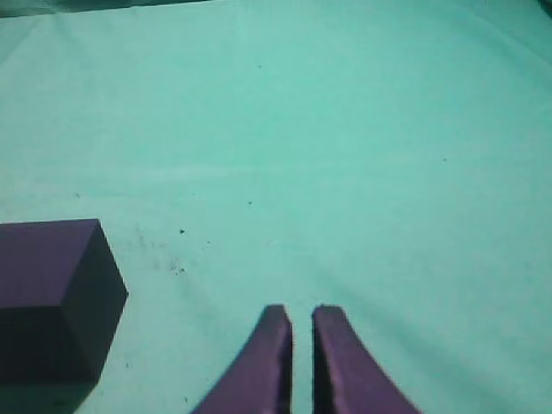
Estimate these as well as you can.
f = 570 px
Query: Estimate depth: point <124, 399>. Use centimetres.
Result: Its depth is about 25.7 centimetres.
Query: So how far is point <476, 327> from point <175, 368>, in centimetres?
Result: They're about 14.0 centimetres apart.
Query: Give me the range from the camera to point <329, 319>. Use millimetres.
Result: Roughly 108 millimetres.
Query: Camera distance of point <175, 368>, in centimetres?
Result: It's roughly 26.6 centimetres from the lens.
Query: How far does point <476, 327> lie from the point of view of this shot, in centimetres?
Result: Estimated at 26.6 centimetres.
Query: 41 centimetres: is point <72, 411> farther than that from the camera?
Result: no
